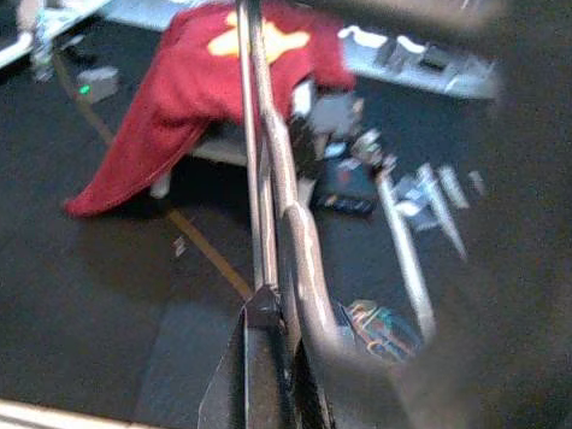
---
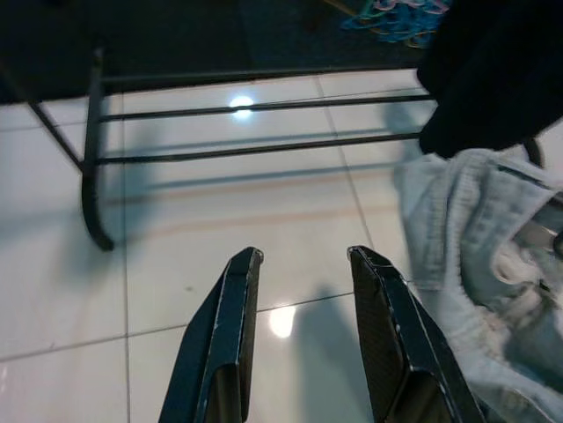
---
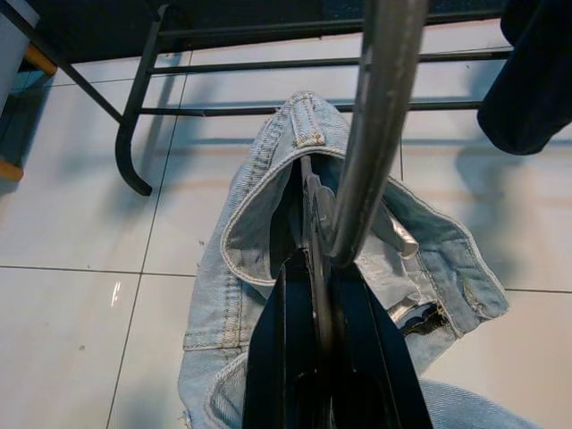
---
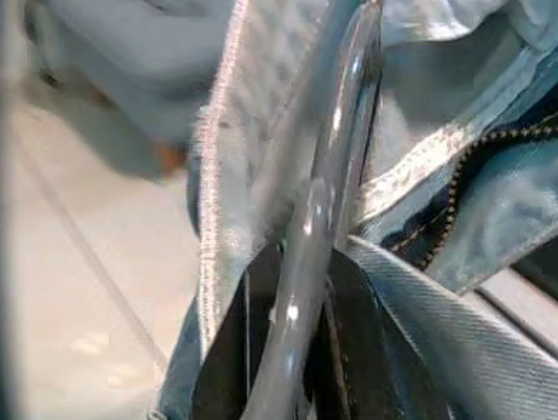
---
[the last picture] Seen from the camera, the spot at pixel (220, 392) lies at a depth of 7.3 centimeters.
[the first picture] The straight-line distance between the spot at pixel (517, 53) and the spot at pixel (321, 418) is 10.2 centimeters.
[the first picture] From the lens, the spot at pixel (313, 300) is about 8.2 centimeters away.
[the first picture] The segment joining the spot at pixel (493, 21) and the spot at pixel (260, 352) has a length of 9.3 centimeters.
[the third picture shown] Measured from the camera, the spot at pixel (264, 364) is 6.6 centimeters away.
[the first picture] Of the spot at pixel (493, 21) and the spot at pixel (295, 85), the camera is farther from the spot at pixel (295, 85).
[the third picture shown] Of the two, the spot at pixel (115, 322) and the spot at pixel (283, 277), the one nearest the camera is the spot at pixel (283, 277).
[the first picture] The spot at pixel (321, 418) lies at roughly 6.7 centimeters from the camera.
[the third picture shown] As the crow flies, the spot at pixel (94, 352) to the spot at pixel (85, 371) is 4.1 centimeters.
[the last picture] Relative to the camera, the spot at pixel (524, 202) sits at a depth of 13.2 centimeters.
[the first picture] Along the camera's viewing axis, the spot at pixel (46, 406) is 89.0 centimeters out.
